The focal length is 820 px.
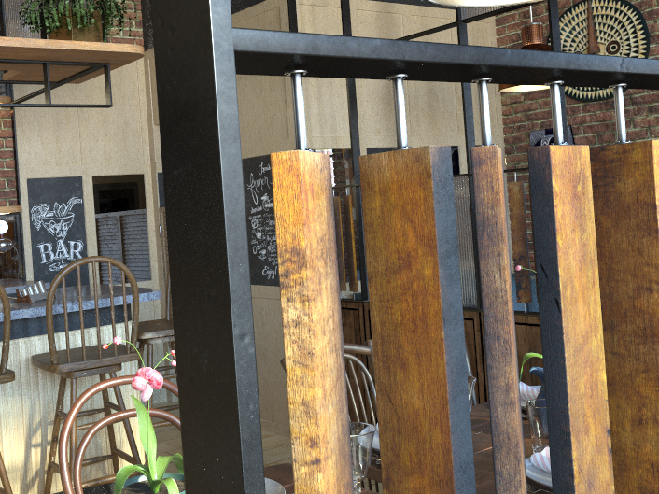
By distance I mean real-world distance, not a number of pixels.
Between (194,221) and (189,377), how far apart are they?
7cm

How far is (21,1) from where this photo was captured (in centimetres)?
429

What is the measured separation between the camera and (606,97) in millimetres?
5107

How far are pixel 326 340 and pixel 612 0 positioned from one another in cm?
508

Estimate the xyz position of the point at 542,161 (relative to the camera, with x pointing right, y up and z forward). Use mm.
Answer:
(131, 54, 529)

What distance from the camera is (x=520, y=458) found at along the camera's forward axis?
0.49m

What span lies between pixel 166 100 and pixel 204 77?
0.11 ft

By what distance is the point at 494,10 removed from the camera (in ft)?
11.5

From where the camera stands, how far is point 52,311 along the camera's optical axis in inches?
131

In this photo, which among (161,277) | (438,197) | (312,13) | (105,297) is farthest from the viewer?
(161,277)

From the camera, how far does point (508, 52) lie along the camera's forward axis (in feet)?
1.56

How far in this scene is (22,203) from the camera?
518cm

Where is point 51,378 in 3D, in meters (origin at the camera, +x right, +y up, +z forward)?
(-1.27, -0.61, 3.68)

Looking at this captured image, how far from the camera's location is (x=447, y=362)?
17.2 inches

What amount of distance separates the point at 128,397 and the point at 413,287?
3.71m

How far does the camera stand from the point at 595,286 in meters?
0.57

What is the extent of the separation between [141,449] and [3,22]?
2.37 metres

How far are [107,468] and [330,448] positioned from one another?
3.75 m

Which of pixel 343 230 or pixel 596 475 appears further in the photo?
pixel 343 230

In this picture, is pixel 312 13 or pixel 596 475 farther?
pixel 312 13

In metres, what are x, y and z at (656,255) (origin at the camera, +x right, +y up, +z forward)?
(0.21, 0.00, 0.58)

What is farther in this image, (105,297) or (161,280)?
(161,280)

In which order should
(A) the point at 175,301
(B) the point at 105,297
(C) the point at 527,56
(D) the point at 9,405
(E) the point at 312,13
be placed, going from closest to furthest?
(A) the point at 175,301
(C) the point at 527,56
(D) the point at 9,405
(B) the point at 105,297
(E) the point at 312,13
